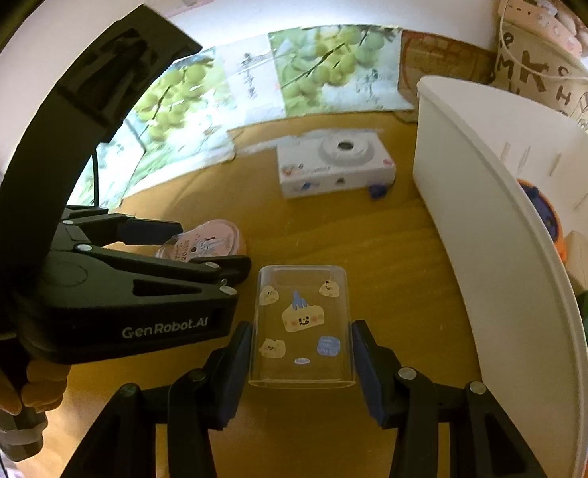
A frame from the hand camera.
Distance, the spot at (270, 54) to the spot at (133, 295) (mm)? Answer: 282 millimeters.
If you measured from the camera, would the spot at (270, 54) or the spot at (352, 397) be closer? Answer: The spot at (352, 397).
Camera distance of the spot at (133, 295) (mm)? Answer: 64 millimeters.
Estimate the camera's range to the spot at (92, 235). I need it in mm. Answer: 110 millimeters.
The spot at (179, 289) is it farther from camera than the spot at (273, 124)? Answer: Nope.
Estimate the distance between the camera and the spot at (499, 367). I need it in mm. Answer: 77 millimeters.
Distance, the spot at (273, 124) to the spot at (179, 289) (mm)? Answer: 233 millimeters.
